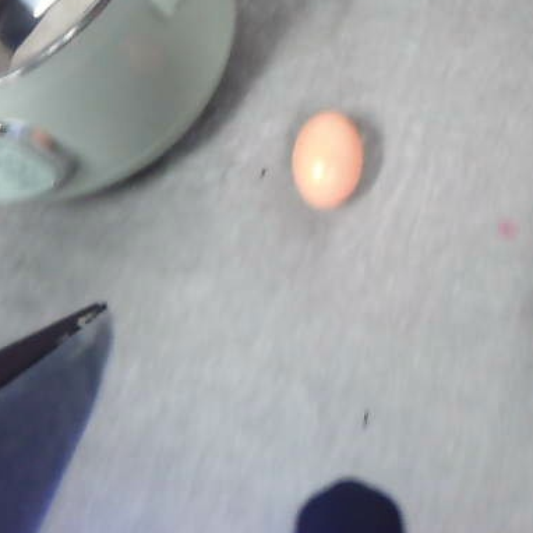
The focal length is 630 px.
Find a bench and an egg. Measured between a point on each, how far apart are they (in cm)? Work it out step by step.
Bench: at (512, 76), depth ≈ 39.7 cm
Egg: at (328, 159), depth ≈ 36.3 cm
Offset across the image ≈ 12.8 cm
Depth offset = 39.7 − 36.3 = 3.4 cm
Distance = √(offset across the image² + depth offset²) = √(12.8² + 3.4²) = 13.2 cm
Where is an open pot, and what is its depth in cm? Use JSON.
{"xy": [109, 76], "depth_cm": 33.2}
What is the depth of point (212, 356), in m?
0.371
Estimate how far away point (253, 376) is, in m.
0.362
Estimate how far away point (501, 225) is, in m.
0.364
